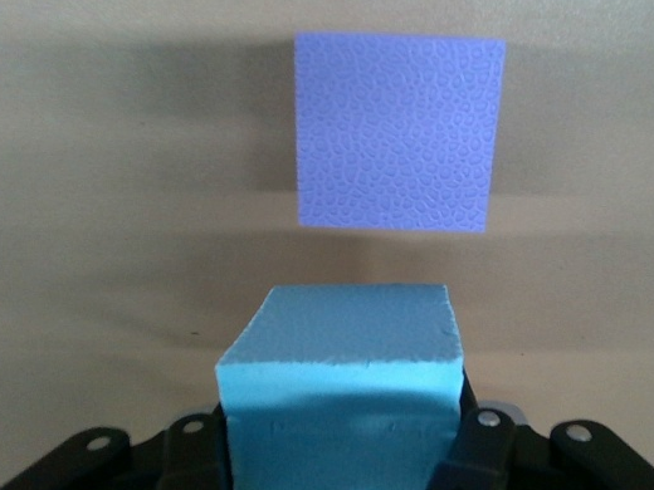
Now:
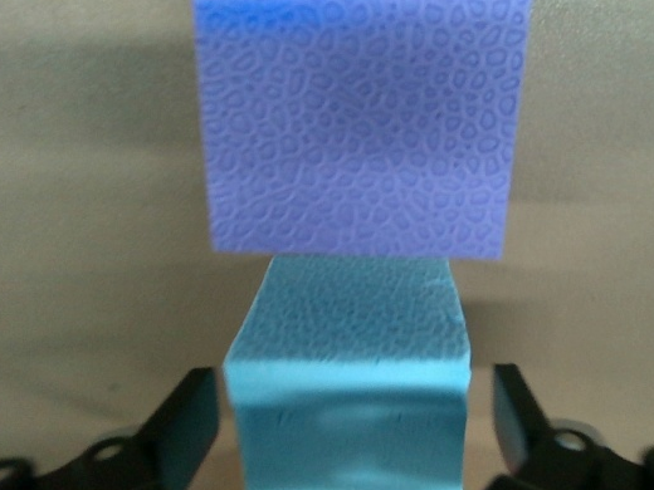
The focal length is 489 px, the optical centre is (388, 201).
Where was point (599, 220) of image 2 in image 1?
[565, 208]
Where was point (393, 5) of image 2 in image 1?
[417, 75]
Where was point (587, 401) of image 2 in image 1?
[559, 348]
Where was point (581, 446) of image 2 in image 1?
on the gripper
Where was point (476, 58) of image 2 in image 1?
[468, 106]
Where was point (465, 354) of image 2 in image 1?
moved
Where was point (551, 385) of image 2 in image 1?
[530, 335]
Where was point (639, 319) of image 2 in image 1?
[597, 284]
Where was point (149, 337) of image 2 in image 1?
[224, 295]
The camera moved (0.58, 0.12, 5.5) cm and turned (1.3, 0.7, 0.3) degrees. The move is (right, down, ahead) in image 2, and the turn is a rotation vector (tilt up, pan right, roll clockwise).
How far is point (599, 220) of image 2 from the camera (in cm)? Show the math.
Match in image 1: (565, 208)
Lens distortion: small
Corrected for the turn = (565, 208) rotated by (-1.3, -0.7, -0.3) degrees = (558, 218)
Shift in x = 558 - 599 = -41 px
Pixels from centre = 558 - 388 = 170 px
Depth = (focal length * move right - pixels from centre * move ahead) / shift = (489 * 0.58 - 170 * 5.5) / (-41) = (283.62 - 935) / (-41) = -651.38 / (-41) = 15.9 cm
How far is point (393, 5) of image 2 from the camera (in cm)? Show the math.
Match in image 1: (417, 75)
Lens distortion: small
Corrected for the turn = (417, 75) rotated by (-1.3, -0.7, -0.3) degrees = (410, 87)
Shift in y = 87 - 5 = 82 px
Pixels from centre = 87 - 201 = -114 px
Depth = (focal length * move down - pixels from centre * move ahead) / shift = (489 * 0.12 - (-114) * 5.5) / 82 = (58.68 - (-627)) / 82 = 685.68 / 82 = 8.4 cm
